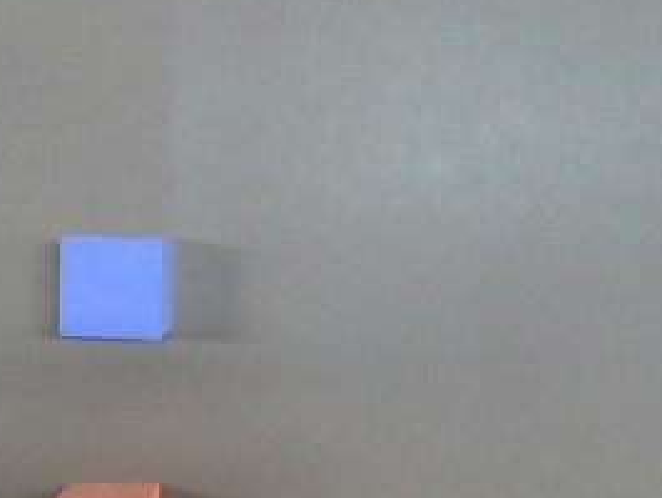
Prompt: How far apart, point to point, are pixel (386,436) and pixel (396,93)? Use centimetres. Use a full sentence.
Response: Taking depth into account, pixel (386,436) and pixel (396,93) are 22.0 cm apart.

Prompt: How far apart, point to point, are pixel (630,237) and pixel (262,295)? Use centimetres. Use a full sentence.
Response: Taking depth into account, pixel (630,237) and pixel (262,295) are 23.8 cm apart.

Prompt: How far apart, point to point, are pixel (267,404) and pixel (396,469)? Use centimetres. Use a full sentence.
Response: Taking depth into account, pixel (267,404) and pixel (396,469) are 9.6 cm apart.

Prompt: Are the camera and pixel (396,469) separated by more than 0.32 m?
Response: Yes

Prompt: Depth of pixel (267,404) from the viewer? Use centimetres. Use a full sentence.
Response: The estimated depth of pixel (267,404) from the camera is 62.8 cm.

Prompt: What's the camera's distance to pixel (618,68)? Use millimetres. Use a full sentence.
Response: The depth of pixel (618,68) is 624 mm.

